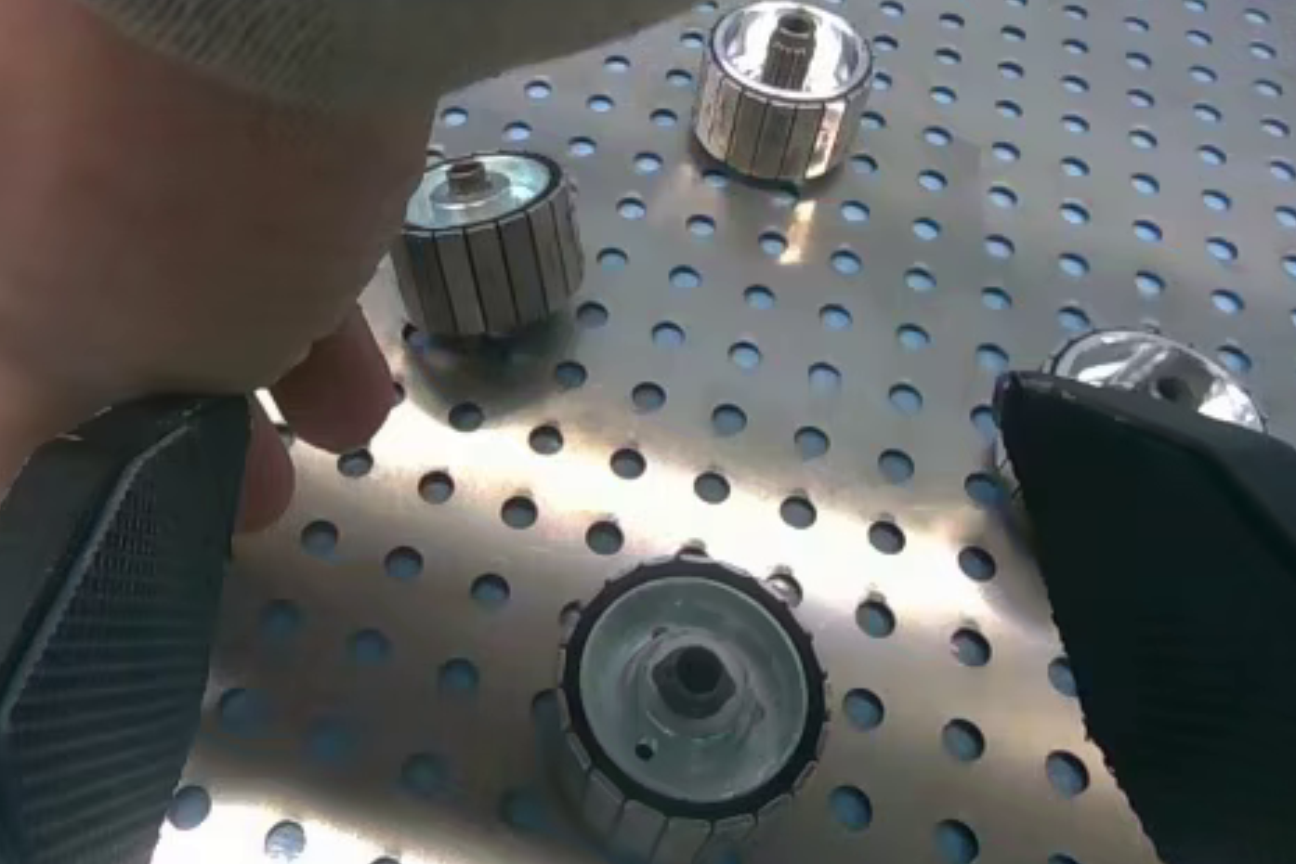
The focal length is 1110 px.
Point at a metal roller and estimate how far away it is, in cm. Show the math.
Location: (787, 71)
Edge pixels: (759, 179), (803, 4)
Size in pixels = √((803 − 759)² + (179 − 4)²) = 180 px
Real size ≈ 3.9 cm
Distance = focal length × real size ÷ size in pixels = 1110 × 3.9 ÷ 180 = 24.1 cm
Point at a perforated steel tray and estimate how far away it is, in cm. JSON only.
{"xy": [1091, 154], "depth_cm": 26.3}
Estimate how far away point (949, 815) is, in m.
0.166
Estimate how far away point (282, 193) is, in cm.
8.4
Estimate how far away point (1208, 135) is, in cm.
27.0
